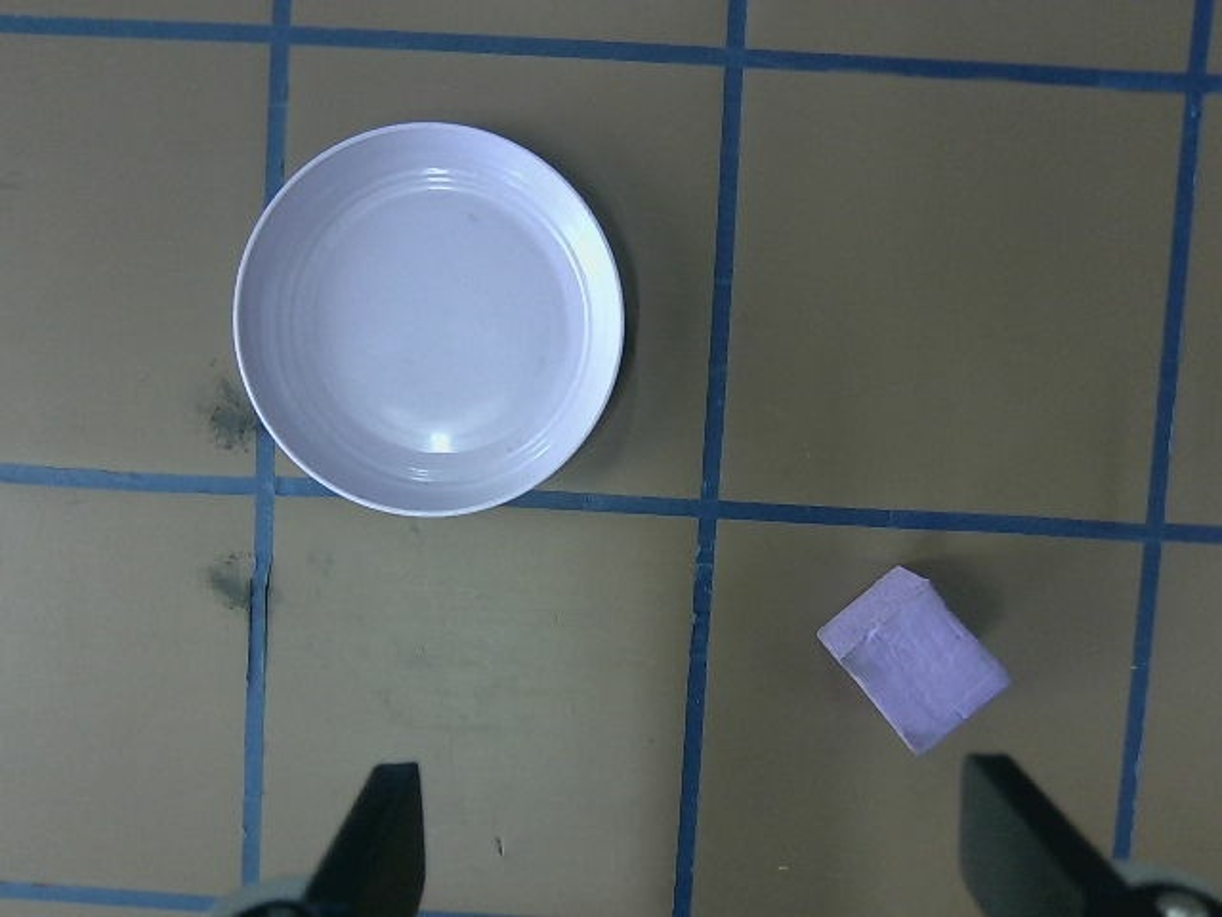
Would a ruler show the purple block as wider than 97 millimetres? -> No
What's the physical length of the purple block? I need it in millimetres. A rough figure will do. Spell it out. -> Seventy-eight millimetres
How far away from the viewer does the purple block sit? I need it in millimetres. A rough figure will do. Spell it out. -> Four hundred twenty millimetres
